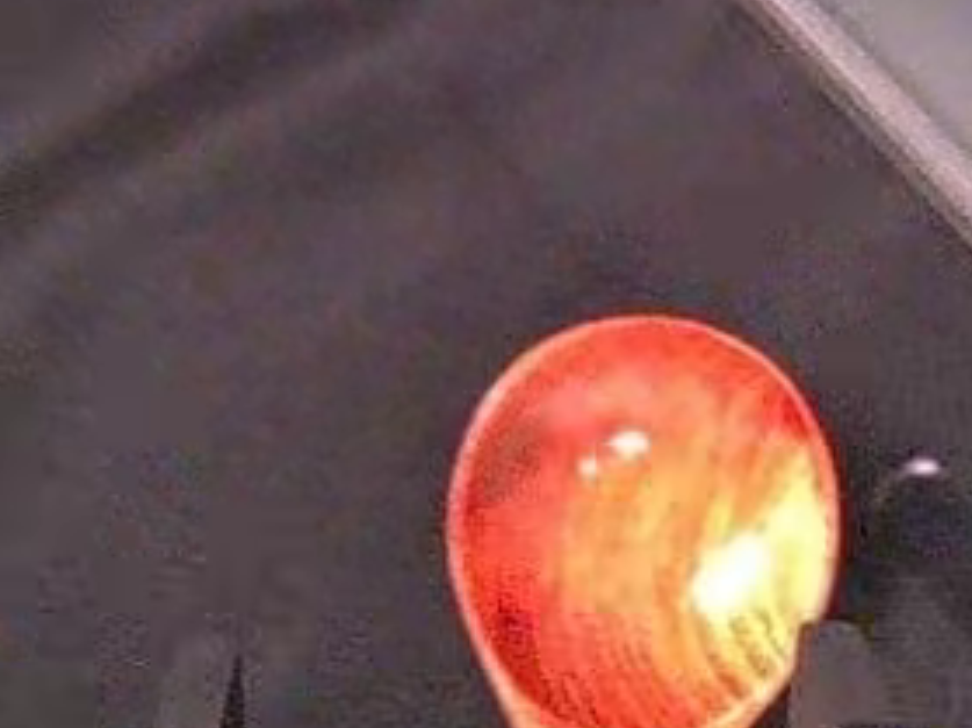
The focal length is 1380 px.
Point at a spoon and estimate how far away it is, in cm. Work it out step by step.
Location: (642, 517)
Edge pixels: (484, 666), (832, 580)
Apparent span = √((832 − 484)² + (666 − 580)²) = 358 px
True span ≈ 5.5 cm
Depth = focal length × true span / apparent span = 1380 × 5.5 / 358 = 21.2 cm
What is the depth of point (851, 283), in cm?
25.9
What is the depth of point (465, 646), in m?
0.232
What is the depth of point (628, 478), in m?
0.227
